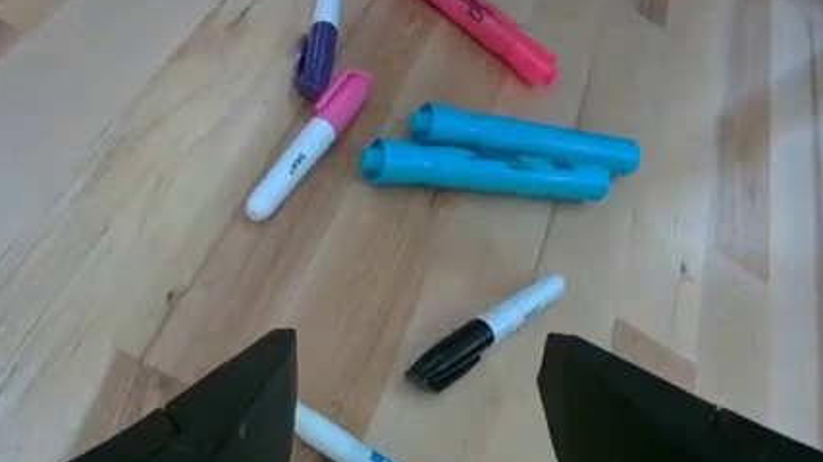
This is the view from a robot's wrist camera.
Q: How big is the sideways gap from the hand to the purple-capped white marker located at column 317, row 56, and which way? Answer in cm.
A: 3.2 centimetres left
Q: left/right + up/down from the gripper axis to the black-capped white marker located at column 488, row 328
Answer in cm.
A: 3.5 centimetres right, then 5.2 centimetres down
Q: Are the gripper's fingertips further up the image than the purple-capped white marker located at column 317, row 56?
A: no
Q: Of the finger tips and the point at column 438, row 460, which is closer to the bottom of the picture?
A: the point at column 438, row 460
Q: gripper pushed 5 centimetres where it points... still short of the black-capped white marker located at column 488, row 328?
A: yes
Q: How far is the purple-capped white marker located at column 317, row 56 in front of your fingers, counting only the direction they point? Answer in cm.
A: 17.9 centimetres
